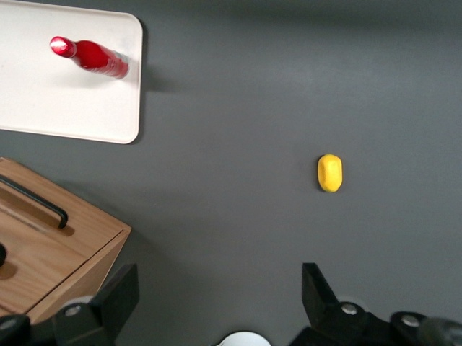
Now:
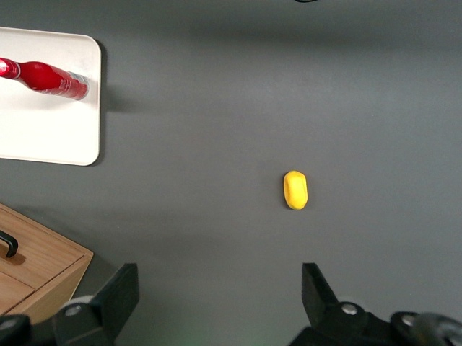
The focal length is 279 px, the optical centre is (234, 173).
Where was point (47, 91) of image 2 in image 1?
[96, 69]
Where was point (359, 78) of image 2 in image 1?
[400, 62]
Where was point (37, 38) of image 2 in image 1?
[80, 16]
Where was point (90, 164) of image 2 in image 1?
[130, 143]
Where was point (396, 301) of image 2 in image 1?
[421, 283]
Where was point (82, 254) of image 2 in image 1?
[121, 228]
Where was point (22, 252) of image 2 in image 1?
[71, 224]
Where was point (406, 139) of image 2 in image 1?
[443, 125]
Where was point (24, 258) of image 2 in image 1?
[73, 230]
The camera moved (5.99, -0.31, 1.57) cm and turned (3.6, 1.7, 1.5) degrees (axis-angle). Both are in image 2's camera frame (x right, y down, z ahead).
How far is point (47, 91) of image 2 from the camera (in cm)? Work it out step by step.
In image 1: (96, 69)
Lens distortion: small
Without the rotation = (96, 69) rotated by (-3.6, -1.7, -1.5) degrees = (86, 91)
Disparity in x = 86 - 47 = 39 px
Pixels from centre = 86 - 234 = -148 px
Depth = (focal length · move right - pixels from centre · move ahead) / disparity = (279 · 5.99 - (-148) · 1.57) / 39 = (1671.21 - (-232.36)) / 39 = 1903.57 / 39 = 48.8 cm
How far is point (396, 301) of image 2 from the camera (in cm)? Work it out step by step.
In image 1: (421, 283)
Lens distortion: small
Without the rotation = (421, 283) rotated by (-3.6, -1.7, -1.5) degrees = (417, 296)
Disparity in x = 417 - 396 = 21 px
Pixels from centre = 417 - 234 = 183 px
Depth = (focal length · move right - pixels from centre · move ahead) / disparity = (279 · 5.99 - 183 · 1.57) / 21 = (1671.21 - 287.31) / 21 = 1383.9 / 21 = 65.9 cm
